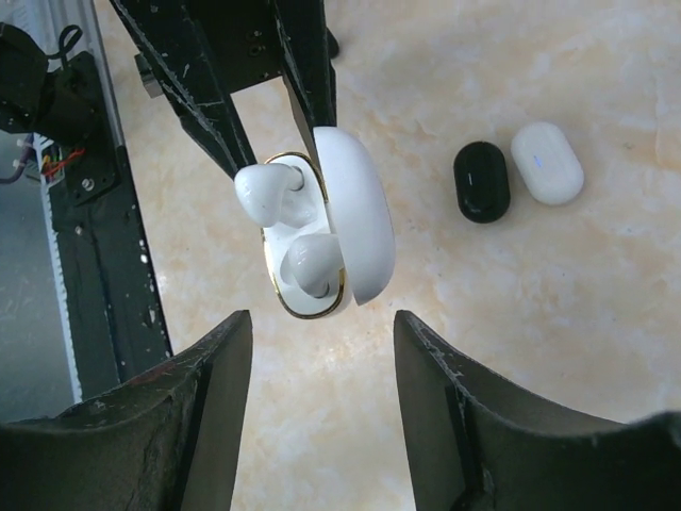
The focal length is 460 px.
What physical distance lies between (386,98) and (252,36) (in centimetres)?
26.4

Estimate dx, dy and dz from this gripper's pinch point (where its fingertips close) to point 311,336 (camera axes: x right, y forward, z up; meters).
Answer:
(-0.020, 0.260, -0.051)

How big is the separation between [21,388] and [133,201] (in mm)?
247

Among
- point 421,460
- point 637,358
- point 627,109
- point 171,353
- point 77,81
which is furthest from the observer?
point 77,81

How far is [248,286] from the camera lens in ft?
1.44

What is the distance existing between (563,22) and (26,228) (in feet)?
2.03

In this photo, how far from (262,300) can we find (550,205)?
0.858ft

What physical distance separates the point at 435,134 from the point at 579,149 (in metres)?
0.12

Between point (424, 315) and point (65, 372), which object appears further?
point (65, 372)

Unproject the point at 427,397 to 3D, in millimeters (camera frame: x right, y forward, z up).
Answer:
(18, 98, -30)

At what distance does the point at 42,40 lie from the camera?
2.024 feet

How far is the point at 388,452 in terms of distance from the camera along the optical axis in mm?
368

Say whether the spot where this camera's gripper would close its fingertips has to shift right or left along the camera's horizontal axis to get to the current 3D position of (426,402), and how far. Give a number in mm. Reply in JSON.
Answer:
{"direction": "right", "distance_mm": 24}

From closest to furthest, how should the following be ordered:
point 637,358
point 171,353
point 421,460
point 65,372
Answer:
point 421,460 → point 637,358 → point 171,353 → point 65,372

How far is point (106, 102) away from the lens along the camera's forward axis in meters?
0.55

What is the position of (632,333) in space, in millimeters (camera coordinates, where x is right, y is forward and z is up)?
(208, 326, -56)

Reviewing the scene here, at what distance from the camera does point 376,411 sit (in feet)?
1.24

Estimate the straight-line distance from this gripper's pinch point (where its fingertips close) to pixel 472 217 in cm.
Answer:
24.6

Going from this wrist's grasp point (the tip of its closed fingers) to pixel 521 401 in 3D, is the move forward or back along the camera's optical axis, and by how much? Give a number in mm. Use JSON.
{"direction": "back", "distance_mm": 70}

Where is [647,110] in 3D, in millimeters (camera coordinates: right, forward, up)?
(233, 349, 110)

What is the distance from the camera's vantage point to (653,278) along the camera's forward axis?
32.8 cm

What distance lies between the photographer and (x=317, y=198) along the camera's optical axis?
136 millimetres

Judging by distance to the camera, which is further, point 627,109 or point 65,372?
point 65,372

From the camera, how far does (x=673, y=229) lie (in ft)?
1.08

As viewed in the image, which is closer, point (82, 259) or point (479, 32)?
point (479, 32)

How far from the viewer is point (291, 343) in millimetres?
414

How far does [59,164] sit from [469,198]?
19.15 inches
